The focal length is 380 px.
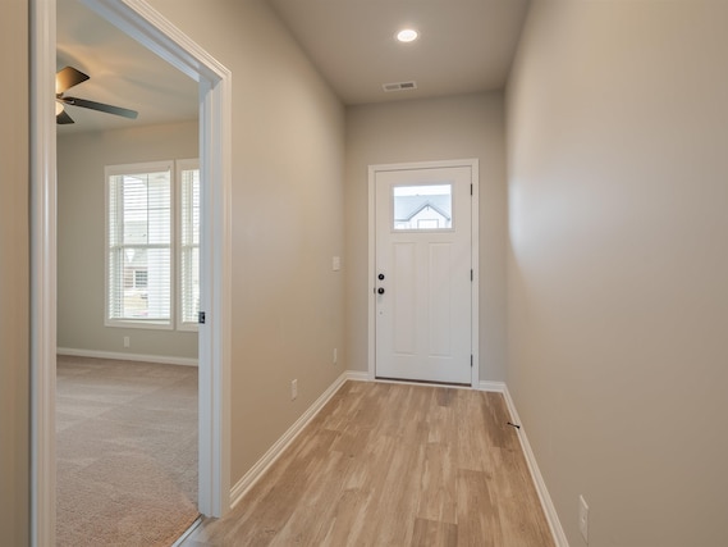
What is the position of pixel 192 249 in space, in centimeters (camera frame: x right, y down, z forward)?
(-205, -29, 453)

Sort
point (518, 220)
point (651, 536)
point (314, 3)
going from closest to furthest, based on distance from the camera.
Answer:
point (651, 536), point (314, 3), point (518, 220)

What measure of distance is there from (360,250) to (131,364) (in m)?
3.16

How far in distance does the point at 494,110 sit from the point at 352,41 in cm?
158

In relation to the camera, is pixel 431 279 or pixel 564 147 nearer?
pixel 564 147

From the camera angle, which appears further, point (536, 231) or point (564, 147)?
point (536, 231)

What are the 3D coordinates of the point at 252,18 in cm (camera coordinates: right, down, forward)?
(-63, -143, 214)

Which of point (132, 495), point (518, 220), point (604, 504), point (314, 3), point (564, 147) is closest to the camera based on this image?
point (604, 504)

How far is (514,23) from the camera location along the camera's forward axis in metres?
2.58

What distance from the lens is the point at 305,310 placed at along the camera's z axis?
9.48 ft

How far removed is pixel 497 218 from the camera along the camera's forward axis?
11.9 ft

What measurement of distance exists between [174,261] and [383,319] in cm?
262

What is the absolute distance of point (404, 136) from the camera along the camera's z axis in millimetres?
3815

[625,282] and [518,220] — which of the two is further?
[518,220]

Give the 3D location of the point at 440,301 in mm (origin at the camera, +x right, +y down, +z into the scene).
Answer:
(749, 276, 3771)

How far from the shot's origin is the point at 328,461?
2.31 meters

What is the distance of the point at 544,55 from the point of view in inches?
77.4

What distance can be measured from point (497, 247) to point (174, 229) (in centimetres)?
366

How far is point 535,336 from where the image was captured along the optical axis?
2.22 m

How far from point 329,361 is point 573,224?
8.06 ft

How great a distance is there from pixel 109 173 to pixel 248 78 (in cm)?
370

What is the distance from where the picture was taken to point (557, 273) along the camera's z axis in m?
1.76

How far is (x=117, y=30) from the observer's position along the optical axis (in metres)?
2.68
